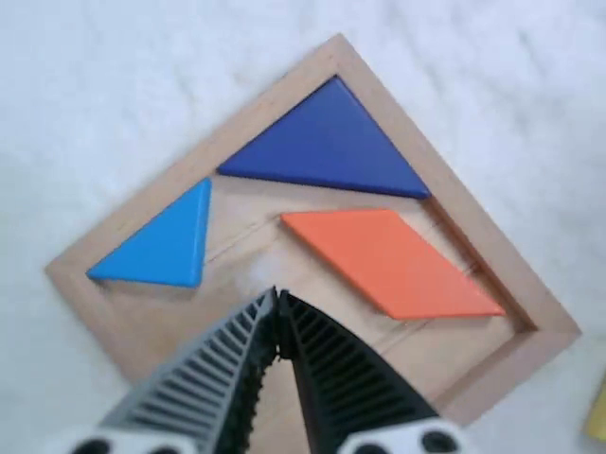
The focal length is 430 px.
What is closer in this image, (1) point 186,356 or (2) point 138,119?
(1) point 186,356

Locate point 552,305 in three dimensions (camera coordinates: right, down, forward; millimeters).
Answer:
(74, 23, 128)

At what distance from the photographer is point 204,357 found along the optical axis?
3.86 inches

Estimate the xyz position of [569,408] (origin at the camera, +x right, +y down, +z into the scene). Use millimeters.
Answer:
(84, 57, 134)

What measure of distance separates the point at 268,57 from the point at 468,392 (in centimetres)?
12.2

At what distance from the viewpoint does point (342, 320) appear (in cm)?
13.5

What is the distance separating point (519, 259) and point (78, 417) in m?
0.147

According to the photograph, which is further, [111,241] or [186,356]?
[111,241]

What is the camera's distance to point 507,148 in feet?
0.446

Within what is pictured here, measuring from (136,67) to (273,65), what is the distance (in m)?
0.045

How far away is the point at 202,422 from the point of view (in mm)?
81

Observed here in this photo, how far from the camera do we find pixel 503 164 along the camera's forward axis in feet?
0.446

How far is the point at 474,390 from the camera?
0.129 meters

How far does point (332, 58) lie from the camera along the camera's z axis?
13.0 cm

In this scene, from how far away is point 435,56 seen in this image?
5.41 inches

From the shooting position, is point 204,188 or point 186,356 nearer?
point 186,356

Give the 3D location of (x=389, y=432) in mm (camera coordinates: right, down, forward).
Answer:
(15, 37, 77)

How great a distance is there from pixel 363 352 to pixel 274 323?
3.0 centimetres

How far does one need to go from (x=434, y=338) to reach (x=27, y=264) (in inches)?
5.23

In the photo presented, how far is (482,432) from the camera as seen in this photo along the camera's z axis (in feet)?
0.442

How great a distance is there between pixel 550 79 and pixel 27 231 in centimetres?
17.5
